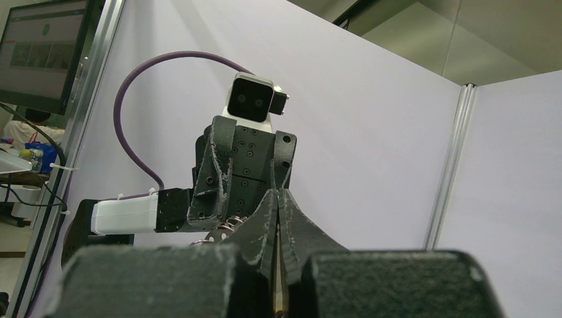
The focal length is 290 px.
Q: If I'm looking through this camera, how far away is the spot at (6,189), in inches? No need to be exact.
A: 21 inches, roughly.
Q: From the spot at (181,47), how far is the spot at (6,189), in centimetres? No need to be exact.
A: About 44 centimetres, straight-line.
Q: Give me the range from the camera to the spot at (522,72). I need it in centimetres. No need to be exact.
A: About 144 centimetres from the camera.
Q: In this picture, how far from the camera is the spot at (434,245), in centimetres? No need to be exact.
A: 90 centimetres, roughly.
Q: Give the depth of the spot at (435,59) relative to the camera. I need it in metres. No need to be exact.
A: The spot at (435,59) sits about 1.81 metres away.
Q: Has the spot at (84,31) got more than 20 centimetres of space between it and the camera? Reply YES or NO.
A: YES
